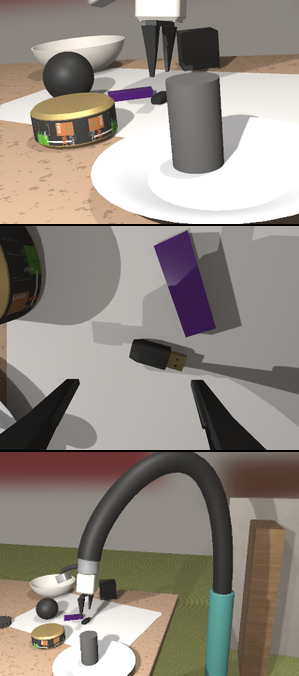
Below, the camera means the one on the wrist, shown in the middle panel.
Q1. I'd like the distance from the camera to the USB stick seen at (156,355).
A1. 12.7 centimetres

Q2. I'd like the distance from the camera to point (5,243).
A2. 9.7 centimetres

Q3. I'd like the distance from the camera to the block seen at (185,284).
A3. 10.7 centimetres

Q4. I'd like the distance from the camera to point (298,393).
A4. 13.2 centimetres

